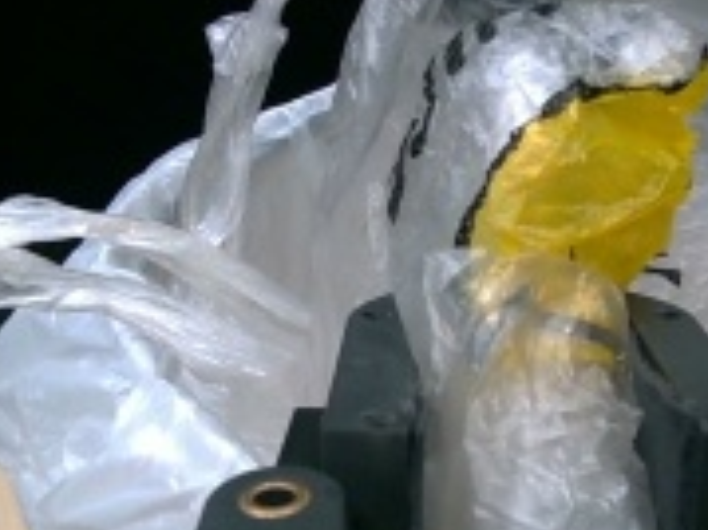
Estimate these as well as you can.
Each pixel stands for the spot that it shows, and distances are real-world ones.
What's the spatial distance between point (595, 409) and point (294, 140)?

21.5 centimetres

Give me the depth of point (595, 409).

8.5 centimetres

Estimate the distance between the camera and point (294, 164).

29.1 centimetres

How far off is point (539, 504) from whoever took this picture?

8.2 centimetres

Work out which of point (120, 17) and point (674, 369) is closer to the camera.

point (674, 369)

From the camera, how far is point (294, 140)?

28.8 centimetres

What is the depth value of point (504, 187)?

9.1 centimetres

